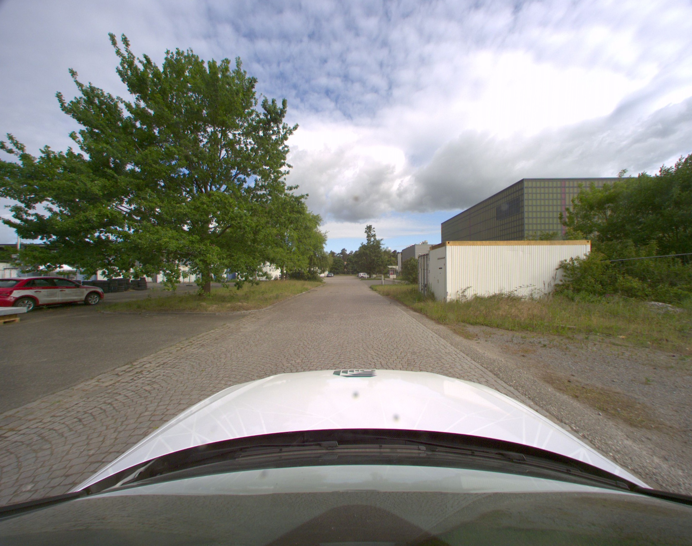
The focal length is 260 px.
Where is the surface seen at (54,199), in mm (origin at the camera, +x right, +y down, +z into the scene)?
(-8857, -2132, 7732)

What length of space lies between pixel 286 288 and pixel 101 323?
12.5 m

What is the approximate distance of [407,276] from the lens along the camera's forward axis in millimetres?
28580

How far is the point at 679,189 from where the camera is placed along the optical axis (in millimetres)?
11208

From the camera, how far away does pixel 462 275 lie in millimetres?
10640

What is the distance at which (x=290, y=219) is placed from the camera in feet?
38.3

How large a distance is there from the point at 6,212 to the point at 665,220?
25.7m

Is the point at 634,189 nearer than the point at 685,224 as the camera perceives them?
No

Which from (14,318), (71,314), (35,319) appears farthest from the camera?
(71,314)

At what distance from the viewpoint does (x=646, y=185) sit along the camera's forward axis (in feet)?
40.4

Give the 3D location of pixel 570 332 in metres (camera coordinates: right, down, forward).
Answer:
(5.34, 1.47, 6.29)

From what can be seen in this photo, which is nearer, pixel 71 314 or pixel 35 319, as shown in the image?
pixel 35 319

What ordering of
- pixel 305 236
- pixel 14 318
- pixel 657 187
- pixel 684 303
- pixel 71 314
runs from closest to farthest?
pixel 684 303, pixel 14 318, pixel 71 314, pixel 657 187, pixel 305 236

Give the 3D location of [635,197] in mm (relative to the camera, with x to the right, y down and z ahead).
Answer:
(13779, -3517, 12524)

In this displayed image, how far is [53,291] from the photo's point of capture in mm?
11439

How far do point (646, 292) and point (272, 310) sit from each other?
1461cm

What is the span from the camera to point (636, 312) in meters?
7.84

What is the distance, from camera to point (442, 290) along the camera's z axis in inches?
449

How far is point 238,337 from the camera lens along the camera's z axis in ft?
22.3

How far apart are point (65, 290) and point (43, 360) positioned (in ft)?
33.5

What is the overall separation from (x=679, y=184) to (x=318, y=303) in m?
17.3

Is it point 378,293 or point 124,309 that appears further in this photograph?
point 378,293

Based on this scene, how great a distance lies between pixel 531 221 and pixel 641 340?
23816 millimetres
